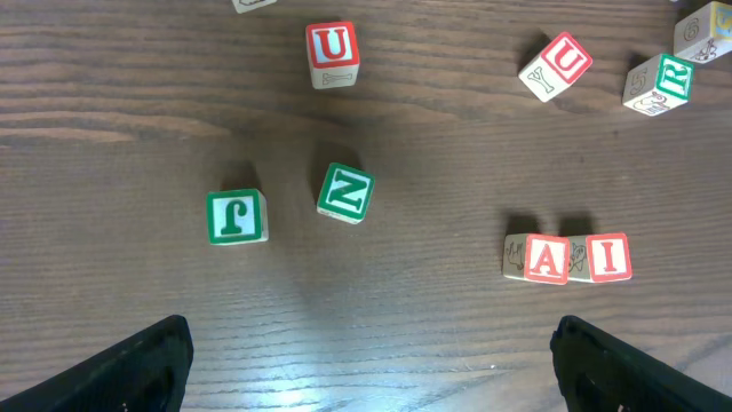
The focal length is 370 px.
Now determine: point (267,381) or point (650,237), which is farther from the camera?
Point (650,237).
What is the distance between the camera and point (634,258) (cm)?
27.8 cm.
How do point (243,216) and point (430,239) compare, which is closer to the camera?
Point (243,216).
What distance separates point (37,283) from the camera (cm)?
22.4 cm.
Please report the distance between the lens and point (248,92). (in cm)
25.5 cm.
